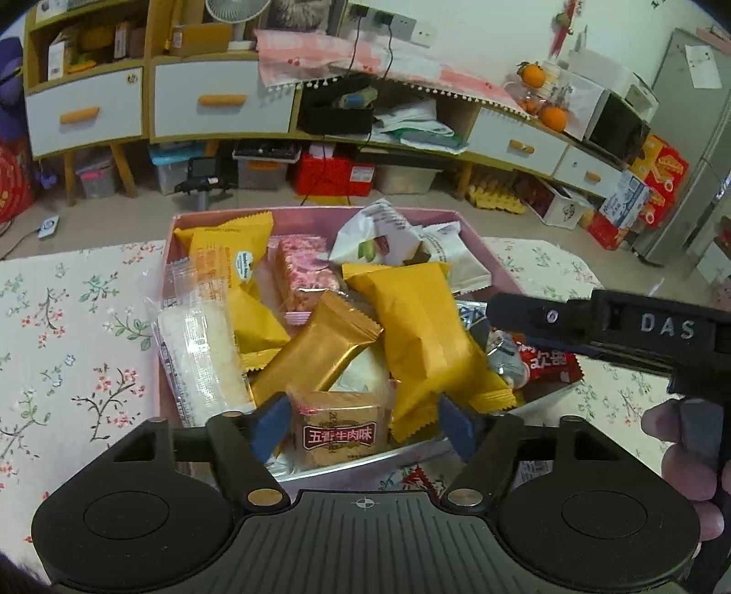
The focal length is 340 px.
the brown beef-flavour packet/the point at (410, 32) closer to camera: the brown beef-flavour packet
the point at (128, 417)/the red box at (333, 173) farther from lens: the red box at (333, 173)
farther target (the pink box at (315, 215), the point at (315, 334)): the pink box at (315, 215)
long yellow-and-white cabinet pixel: (219, 96)
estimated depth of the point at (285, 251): 23.6 centimetres
